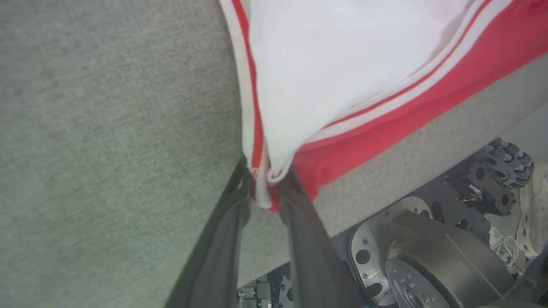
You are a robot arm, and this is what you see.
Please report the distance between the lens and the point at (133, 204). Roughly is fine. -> About 4 inches.
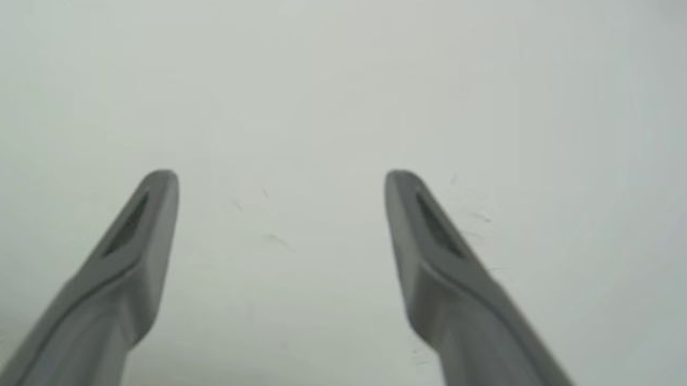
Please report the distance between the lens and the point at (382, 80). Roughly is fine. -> About 21 inches.
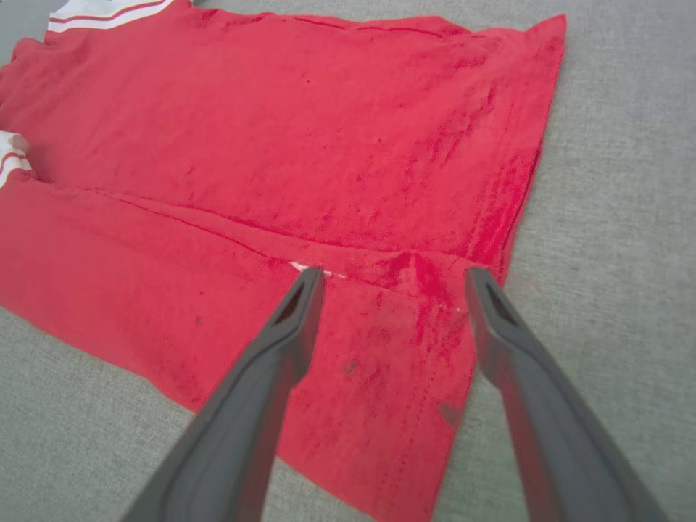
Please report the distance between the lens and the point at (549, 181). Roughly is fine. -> About 6 inches.
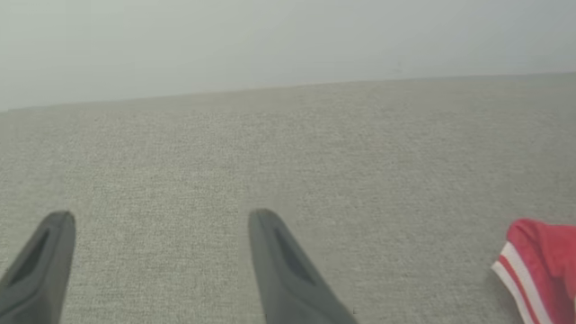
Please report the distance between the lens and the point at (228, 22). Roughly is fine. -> About 24 inches.
